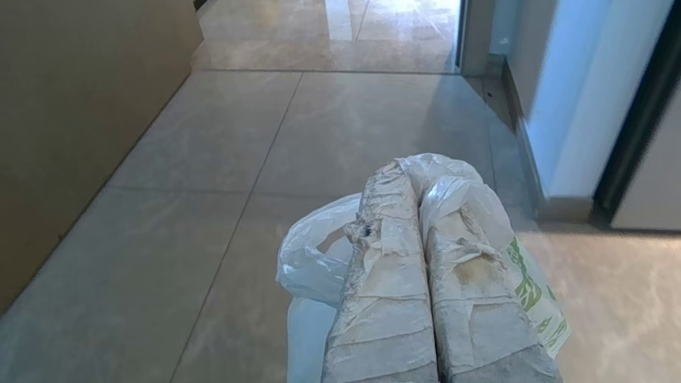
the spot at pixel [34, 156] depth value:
101.1 centimetres
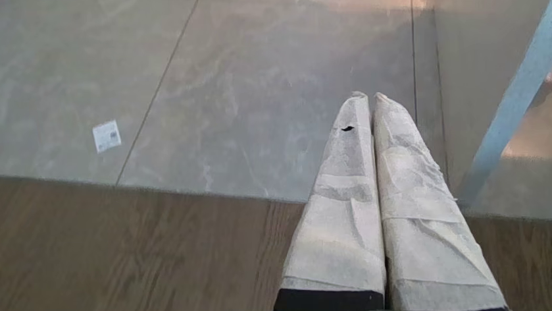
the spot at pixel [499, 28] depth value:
56.8 centimetres
